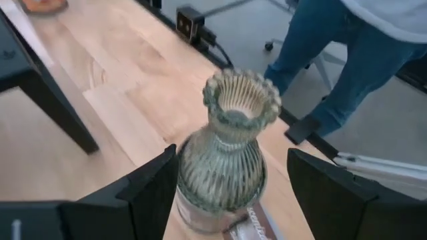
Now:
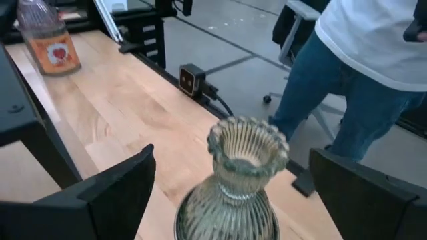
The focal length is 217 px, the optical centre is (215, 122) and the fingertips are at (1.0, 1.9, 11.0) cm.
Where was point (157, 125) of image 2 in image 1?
[154, 72]
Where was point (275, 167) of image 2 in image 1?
[266, 120]
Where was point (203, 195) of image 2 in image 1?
[199, 143]
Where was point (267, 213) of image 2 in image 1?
[256, 160]
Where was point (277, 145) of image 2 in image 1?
[270, 99]
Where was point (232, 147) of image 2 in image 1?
[227, 99]
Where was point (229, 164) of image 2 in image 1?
[223, 116]
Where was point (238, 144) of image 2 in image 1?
[232, 96]
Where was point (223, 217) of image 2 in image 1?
[216, 162]
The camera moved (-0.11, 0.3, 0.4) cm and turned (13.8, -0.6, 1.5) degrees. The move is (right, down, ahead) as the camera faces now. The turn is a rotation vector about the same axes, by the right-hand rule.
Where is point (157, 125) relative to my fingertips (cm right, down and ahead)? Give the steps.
Match in image 1: (154, 72)
Lens distortion: small
Corrected for the turn = (154, 72) rotated by (-13.8, 0.6, -1.5) degrees = (157, 127)
Disparity in y = 127 - 125 = 2 px, too small to triangulate
Depth ~ 35.3 cm
Right of the camera = (x - centre x) * depth / focal length = (157 - 215) * 35.3 / 217 = -9.4 cm
Down from the camera = (y - centre y) * depth / focal length = (125 - 122) * 35.3 / 217 = 0.5 cm
From the fingertips = (right, down, depth) - fingertips = (-9.4, 0.5, 35.3) - (1.0, 1.9, 11.0) = (-10.4, -1.4, 24.3) cm
If I closed now, would that point be between the fingertips? no
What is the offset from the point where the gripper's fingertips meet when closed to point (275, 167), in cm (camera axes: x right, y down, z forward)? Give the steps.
Match in image 1: (266, 120)
Lens distortion: small
Corrected for the turn = (266, 120) rotated by (-13.8, 0.6, -1.5) degrees = (270, 172)
Disparity in x = 270 - 275 = -5 px, too small to triangulate
Depth ~ 9.1 cm
Right of the camera = (x - centre x) * depth / focal length = (275 - 215) * 9.1 / 217 = 2.5 cm
Down from the camera = (y - centre y) * depth / focal length = (167 - 122) * 9.1 / 217 = 1.9 cm
From the fingertips = (right, down, depth) - fingertips = (2.5, 1.9, 9.1) - (1.0, 1.9, 11.0) = (1.5, 0.0, -1.9) cm
If I closed now, would that point be between the fingertips? yes
